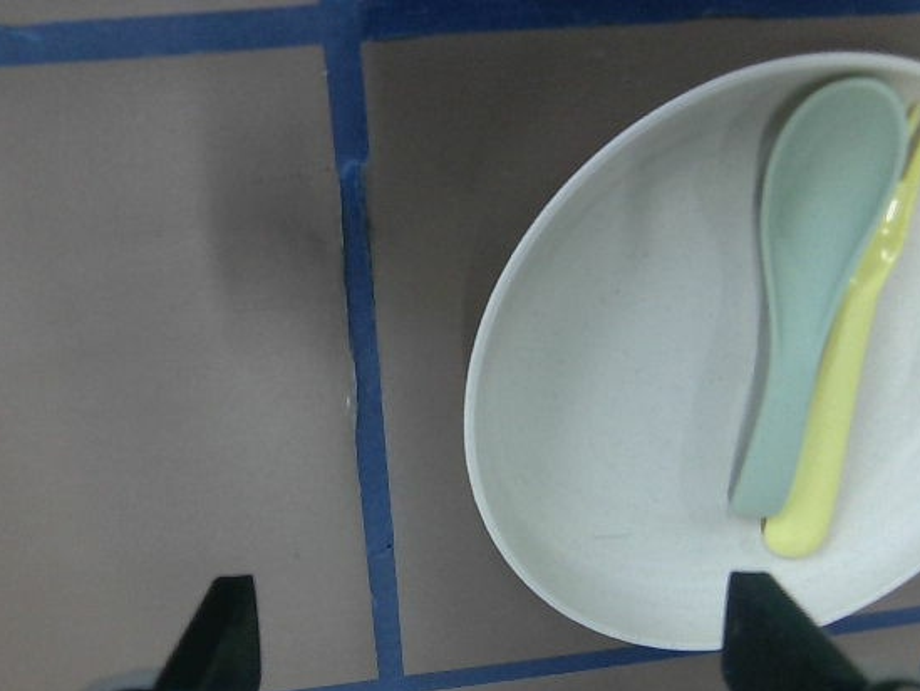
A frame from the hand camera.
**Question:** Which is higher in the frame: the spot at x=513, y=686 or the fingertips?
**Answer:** In the frame, the fingertips appear higher than the spot at x=513, y=686.

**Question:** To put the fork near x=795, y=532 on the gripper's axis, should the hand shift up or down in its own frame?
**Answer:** In the tool frame, the vertical direction toward the fork near x=795, y=532 is down.

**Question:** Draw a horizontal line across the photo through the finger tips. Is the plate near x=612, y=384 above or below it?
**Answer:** The plate near x=612, y=384 appears above the finger tips in the photo.

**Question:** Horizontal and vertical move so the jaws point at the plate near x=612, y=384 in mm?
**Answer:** Depth aside, aligning with the plate near x=612, y=384 needs a move of 46 millimetres right and 21 millimetres up.

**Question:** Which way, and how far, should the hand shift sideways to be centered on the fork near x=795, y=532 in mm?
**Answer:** Measured left/right from the fingertips, the fork near x=795, y=532 sits 116 millimetres right.

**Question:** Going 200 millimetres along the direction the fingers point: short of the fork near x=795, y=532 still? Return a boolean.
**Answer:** false

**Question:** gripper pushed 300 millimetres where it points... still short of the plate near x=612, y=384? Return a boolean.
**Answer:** false

